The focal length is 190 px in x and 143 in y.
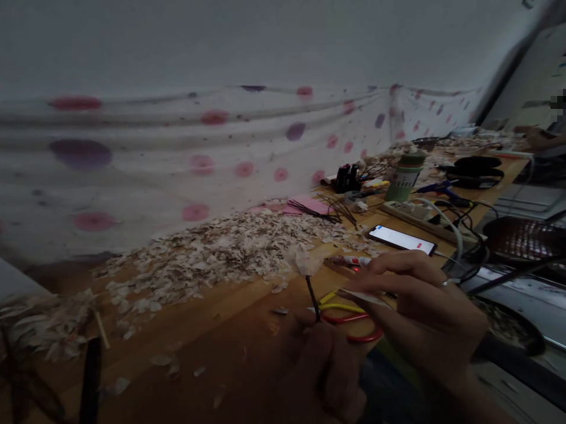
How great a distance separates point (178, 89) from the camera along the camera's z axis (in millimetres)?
416

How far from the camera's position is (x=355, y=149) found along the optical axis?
1026mm

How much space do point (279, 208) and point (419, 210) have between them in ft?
1.47

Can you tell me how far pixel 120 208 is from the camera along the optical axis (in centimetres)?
46.7

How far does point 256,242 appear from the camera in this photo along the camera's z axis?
0.51m

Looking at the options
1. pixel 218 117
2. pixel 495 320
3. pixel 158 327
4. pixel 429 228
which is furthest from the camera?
pixel 495 320

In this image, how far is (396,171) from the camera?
2.316 feet

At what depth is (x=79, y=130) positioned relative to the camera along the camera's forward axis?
0.34m

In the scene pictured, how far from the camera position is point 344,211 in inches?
27.53

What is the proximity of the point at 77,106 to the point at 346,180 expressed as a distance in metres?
0.83

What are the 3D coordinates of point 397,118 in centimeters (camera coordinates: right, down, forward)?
(63.6, -69.7, 108.9)

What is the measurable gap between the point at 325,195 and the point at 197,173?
538 millimetres

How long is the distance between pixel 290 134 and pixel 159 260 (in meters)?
0.70

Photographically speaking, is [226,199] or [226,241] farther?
[226,199]

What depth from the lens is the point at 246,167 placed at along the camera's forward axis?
25.25 inches

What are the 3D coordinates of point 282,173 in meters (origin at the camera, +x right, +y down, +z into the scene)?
(-0.004, -0.212, 0.772)

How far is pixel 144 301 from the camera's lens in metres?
0.39

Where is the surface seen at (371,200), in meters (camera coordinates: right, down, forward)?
(0.364, -0.062, 0.796)

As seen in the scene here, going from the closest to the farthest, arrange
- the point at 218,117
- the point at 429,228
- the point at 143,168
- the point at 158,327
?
the point at 158,327, the point at 143,168, the point at 218,117, the point at 429,228

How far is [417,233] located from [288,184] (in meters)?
0.51

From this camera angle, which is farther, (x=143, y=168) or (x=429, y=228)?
(x=429, y=228)

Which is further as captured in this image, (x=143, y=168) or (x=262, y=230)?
(x=262, y=230)

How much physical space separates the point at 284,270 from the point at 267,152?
519 millimetres
